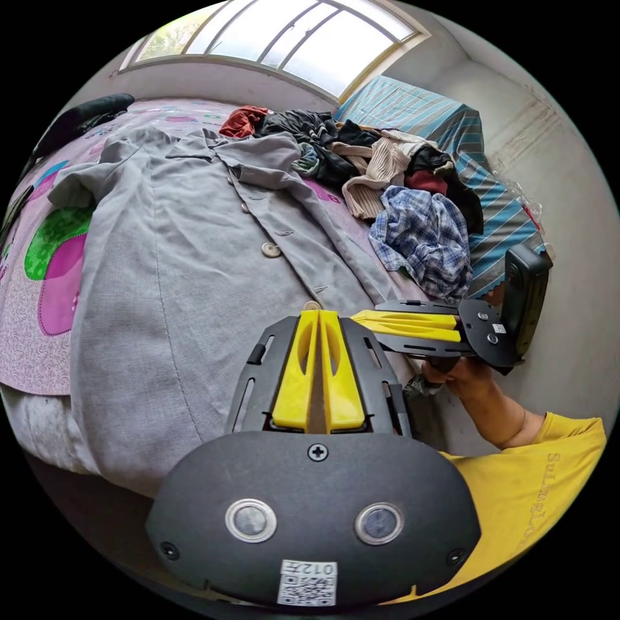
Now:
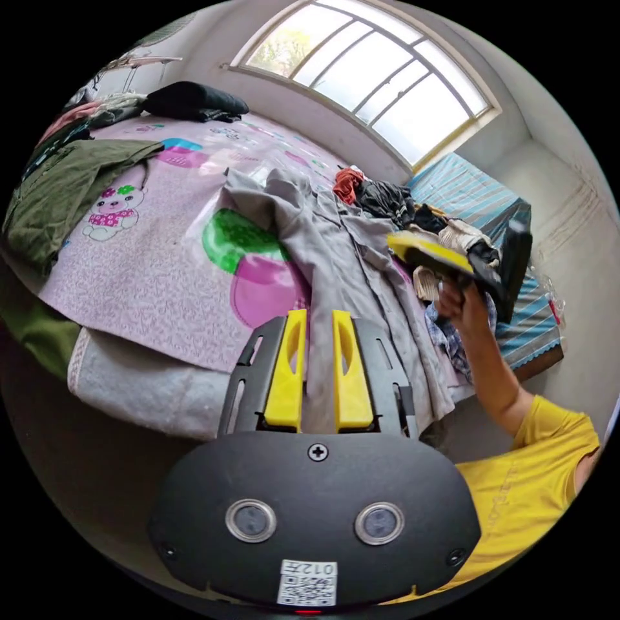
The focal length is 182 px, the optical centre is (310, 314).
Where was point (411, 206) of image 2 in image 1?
[331, 126]
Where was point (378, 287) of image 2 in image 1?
[265, 207]
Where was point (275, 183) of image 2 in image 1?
[105, 152]
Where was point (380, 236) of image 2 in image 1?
[274, 152]
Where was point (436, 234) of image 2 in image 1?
[368, 146]
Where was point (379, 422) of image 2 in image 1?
on the gripper
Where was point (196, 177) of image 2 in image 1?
out of view
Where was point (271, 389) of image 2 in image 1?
moved
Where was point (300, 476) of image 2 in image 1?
on the gripper
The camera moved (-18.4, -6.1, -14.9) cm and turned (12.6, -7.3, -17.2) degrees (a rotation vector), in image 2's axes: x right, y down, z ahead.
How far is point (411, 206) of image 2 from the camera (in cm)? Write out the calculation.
Match in image 1: (331, 126)
Lens distortion: too large to triangulate
Depth by eye ≈ 99.4 cm
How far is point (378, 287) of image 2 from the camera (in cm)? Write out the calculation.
Match in image 1: (265, 207)
Lens distortion: too large to triangulate
Depth by eye ≈ 48.2 cm
